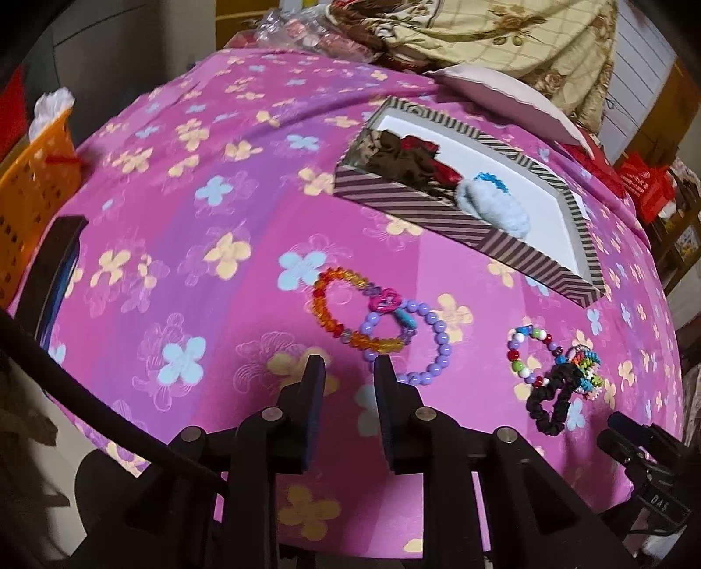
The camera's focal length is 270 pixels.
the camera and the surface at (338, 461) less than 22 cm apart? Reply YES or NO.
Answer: YES.
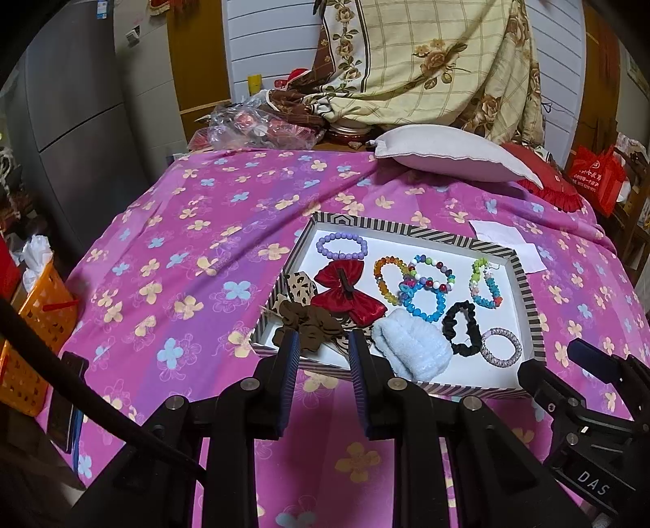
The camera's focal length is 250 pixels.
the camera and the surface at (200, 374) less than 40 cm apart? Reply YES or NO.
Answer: YES.
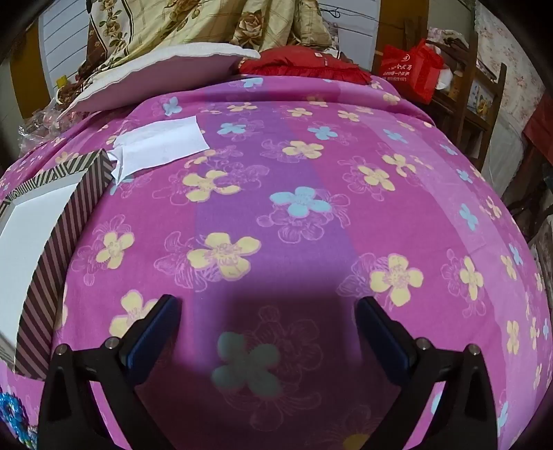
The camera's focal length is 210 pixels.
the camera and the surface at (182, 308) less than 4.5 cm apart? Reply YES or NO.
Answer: NO.
